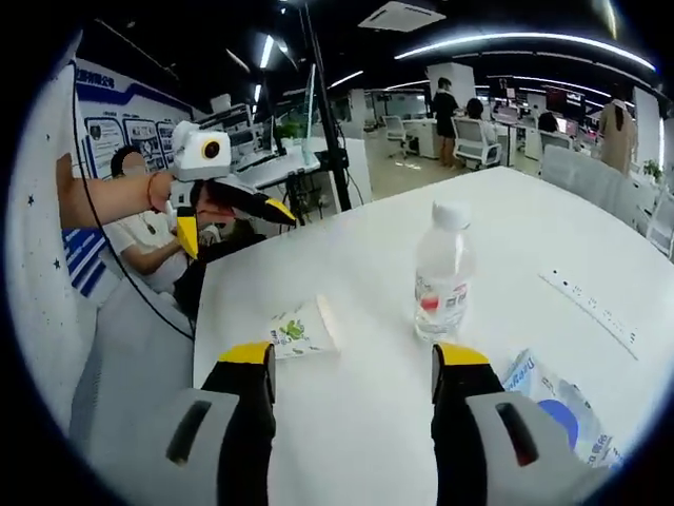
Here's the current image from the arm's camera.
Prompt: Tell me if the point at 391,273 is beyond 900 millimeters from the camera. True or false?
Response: False

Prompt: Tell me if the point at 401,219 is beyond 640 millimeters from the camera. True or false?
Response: False

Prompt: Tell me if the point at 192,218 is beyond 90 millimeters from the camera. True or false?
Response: True

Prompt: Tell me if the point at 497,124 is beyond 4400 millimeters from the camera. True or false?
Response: False

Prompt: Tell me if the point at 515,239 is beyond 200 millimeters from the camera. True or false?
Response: True

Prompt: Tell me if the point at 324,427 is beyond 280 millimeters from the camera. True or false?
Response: False

